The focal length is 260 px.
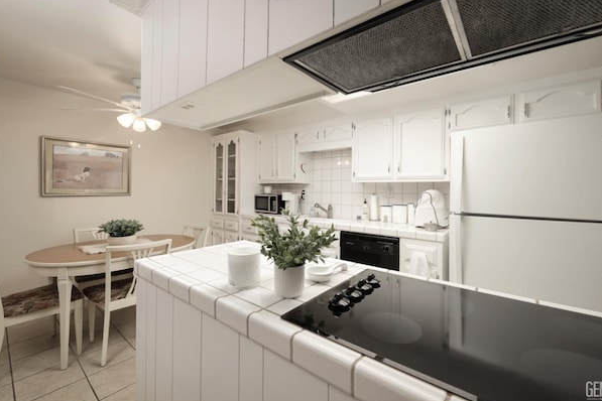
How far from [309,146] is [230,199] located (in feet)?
4.81

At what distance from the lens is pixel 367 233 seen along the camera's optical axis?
2.40 m

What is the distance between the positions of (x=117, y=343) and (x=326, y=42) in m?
2.71

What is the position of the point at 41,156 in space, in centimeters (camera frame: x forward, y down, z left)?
(271, -46, 268)

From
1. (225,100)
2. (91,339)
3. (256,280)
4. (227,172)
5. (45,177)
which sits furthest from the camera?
(227,172)

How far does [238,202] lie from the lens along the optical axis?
3.65 meters

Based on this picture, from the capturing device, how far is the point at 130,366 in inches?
75.3

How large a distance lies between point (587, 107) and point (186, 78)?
242 cm

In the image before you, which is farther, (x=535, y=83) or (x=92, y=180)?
(x=92, y=180)

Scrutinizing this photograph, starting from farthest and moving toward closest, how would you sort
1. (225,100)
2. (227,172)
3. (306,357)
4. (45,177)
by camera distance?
(227,172), (45,177), (225,100), (306,357)

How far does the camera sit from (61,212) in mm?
2860

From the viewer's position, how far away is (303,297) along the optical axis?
0.86 metres

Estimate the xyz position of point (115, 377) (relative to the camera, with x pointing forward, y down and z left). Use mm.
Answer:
(1803, 1201, 1261)

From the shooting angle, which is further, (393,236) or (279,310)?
(393,236)

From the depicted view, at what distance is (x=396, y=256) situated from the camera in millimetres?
2235

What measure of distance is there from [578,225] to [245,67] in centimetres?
186

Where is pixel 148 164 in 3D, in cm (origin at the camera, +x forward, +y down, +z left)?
(351, -48, 204)

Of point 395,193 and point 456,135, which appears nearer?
point 456,135

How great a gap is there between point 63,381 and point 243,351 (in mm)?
1881

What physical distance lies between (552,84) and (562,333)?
6.41 ft

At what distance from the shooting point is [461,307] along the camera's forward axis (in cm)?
79

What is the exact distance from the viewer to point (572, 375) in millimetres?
488

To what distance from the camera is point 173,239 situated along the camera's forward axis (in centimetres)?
277
